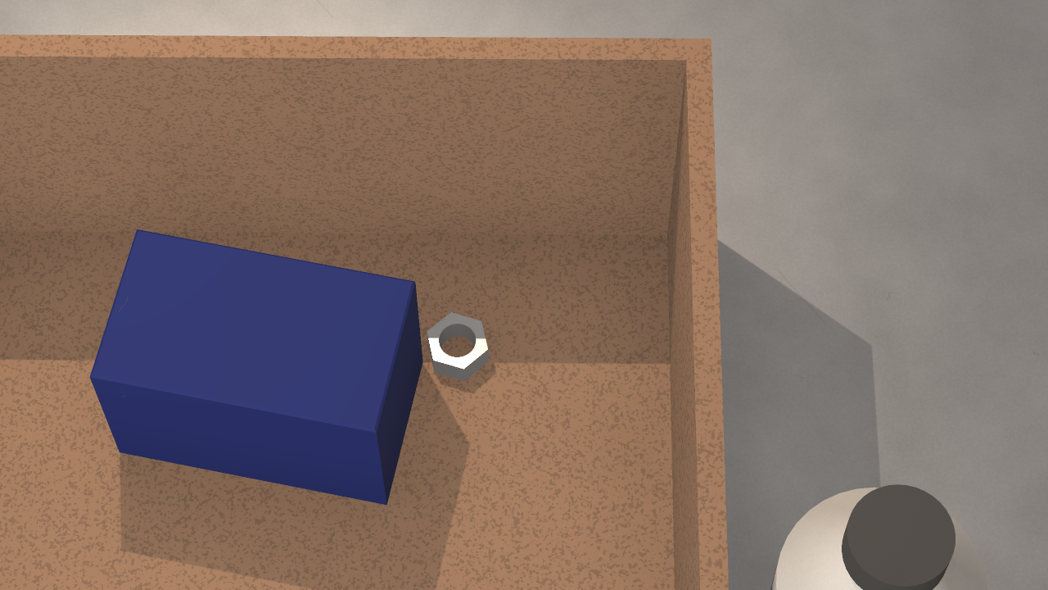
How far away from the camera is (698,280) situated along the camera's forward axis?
0.72 metres

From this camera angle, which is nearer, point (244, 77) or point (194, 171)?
point (244, 77)

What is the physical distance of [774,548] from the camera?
0.81 metres

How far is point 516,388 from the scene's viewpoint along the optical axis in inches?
32.68

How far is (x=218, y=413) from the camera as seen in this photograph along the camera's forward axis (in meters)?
0.77

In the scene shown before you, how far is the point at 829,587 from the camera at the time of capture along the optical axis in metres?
0.68

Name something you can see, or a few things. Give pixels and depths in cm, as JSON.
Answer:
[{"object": "nut", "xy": [458, 329], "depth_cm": 83.4}]

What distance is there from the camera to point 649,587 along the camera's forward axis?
798 mm

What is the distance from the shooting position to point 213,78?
2.506ft

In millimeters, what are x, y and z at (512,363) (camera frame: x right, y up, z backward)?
(-4, -24, -834)

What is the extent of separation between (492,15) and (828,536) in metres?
0.29

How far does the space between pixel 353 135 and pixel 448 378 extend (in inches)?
3.71

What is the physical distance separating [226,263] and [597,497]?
0.15 metres

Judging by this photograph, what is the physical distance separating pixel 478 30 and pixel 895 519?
307 mm

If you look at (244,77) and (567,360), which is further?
(567,360)

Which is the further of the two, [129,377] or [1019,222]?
[1019,222]

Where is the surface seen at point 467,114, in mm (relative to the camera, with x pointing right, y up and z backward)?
(-18, 59, -783)

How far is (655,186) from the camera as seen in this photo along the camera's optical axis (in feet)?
2.71
